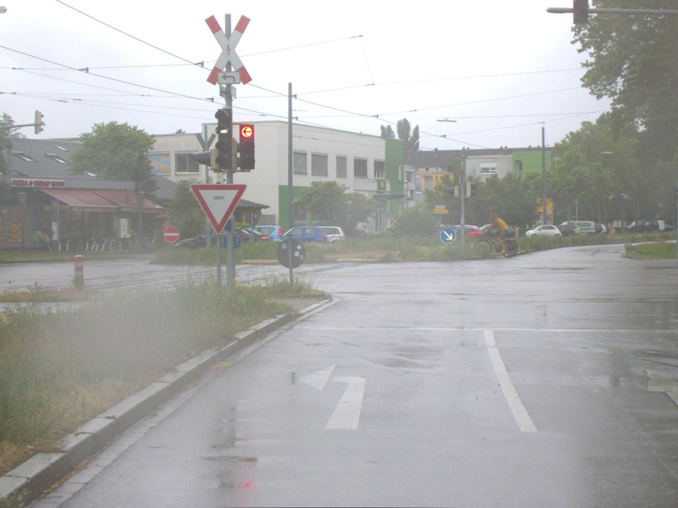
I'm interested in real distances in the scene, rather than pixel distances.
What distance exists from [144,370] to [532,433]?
4.03 m

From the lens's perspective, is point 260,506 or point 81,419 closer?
point 81,419

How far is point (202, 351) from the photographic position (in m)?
15.9

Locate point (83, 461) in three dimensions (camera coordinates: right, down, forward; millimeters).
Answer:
(-1620, 1306, 9193)

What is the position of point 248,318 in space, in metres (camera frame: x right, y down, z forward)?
(-1.29, 0.92, 20.73)

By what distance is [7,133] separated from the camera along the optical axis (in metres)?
70.0

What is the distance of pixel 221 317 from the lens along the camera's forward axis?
56.8 feet

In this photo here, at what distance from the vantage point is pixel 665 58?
6522cm

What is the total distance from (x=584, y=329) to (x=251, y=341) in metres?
5.58

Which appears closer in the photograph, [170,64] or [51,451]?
[51,451]

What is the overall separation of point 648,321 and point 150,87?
9629 mm

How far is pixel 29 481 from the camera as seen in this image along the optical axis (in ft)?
26.0

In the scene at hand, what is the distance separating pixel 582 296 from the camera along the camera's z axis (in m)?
27.0

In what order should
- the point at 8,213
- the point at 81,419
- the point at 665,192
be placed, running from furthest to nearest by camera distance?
the point at 8,213, the point at 665,192, the point at 81,419

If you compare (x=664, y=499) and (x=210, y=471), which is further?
(x=210, y=471)

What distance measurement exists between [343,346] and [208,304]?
2.80m

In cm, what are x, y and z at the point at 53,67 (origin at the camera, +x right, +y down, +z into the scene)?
(-508, -330, 2576)

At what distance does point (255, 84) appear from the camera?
85.5 ft

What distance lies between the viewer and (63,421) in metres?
9.54

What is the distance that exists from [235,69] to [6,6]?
37.8 m

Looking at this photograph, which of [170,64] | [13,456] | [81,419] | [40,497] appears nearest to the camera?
[40,497]

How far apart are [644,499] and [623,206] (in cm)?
1900

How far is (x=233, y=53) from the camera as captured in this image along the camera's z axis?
2607 cm
